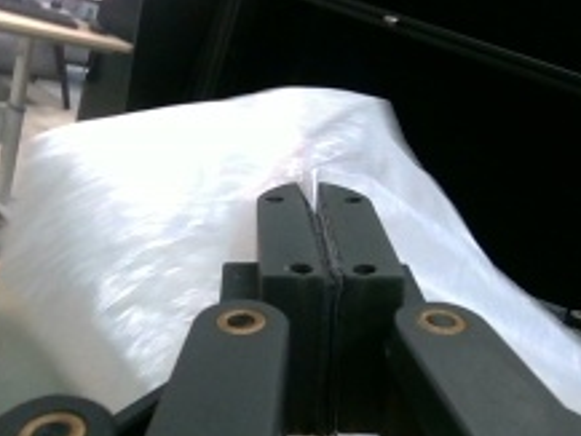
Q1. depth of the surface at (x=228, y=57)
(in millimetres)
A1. 1630 mm

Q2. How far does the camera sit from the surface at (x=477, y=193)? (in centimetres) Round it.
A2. 129 cm

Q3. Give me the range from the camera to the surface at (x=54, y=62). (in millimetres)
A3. 3503 mm

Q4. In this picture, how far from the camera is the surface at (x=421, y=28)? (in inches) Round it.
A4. 50 in

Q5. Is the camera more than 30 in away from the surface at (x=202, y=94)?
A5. Yes

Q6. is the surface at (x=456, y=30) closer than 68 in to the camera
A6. Yes

